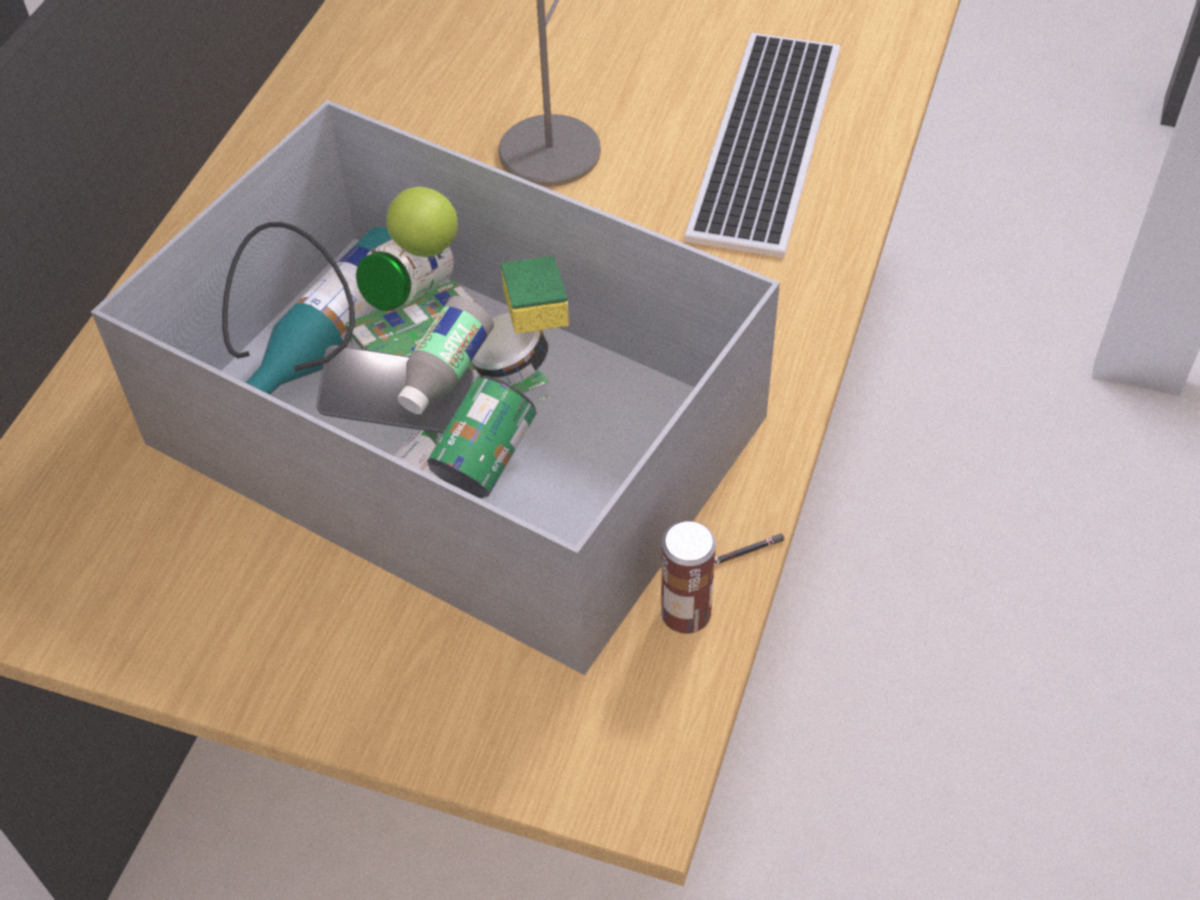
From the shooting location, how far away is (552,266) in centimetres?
168.1

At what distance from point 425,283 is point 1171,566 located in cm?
154.0

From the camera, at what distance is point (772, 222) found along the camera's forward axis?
1.951 metres

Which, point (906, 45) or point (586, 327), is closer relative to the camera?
point (586, 327)

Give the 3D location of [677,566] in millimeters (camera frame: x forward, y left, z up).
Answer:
(1491, -76, -114)

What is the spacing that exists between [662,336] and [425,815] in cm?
100.4

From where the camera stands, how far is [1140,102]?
11.238 ft

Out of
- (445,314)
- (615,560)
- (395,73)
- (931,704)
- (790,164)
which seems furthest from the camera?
(931,704)

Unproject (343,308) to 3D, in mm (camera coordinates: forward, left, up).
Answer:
(1798, 303, 167)

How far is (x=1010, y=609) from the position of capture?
259.9 cm

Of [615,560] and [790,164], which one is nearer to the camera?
[615,560]

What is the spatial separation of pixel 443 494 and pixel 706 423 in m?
0.295

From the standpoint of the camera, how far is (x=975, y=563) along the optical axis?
2659 millimetres

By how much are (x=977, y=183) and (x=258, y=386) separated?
6.578 ft

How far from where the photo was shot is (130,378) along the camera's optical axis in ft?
5.434

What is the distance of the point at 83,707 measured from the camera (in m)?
2.104

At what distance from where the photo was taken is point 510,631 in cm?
158.2
